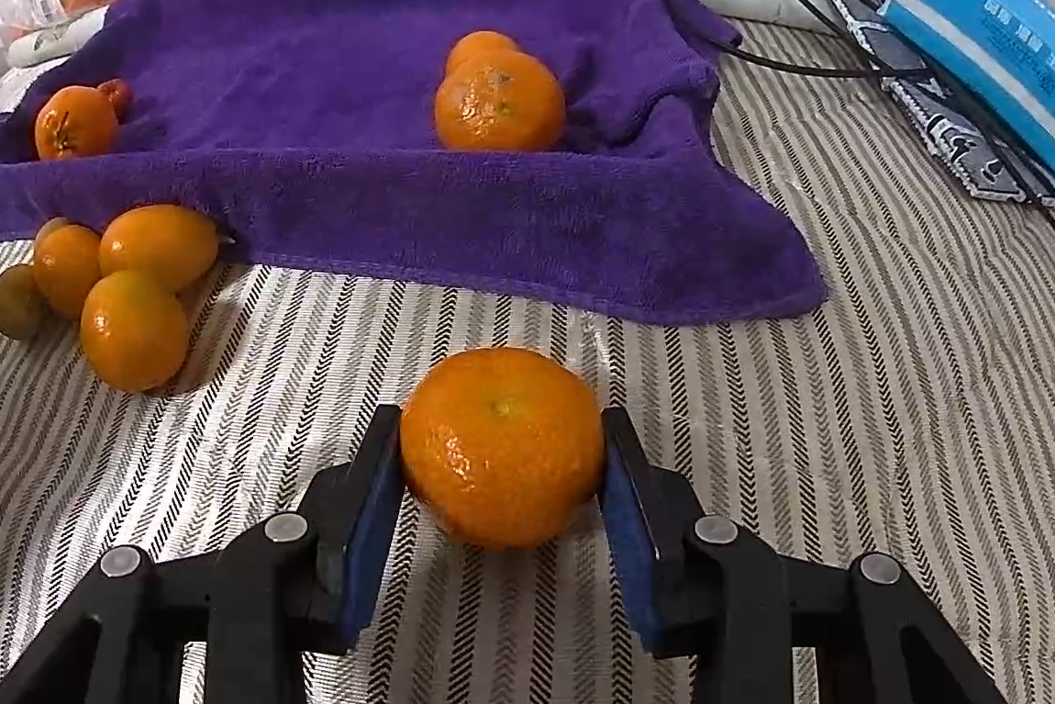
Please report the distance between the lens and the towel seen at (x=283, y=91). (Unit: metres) 0.244 m
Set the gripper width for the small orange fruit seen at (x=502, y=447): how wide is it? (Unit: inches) 1.5 in
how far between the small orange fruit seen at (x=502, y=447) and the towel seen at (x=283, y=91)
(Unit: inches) 8.5 in
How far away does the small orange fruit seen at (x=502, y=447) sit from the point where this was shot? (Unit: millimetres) 97 mm
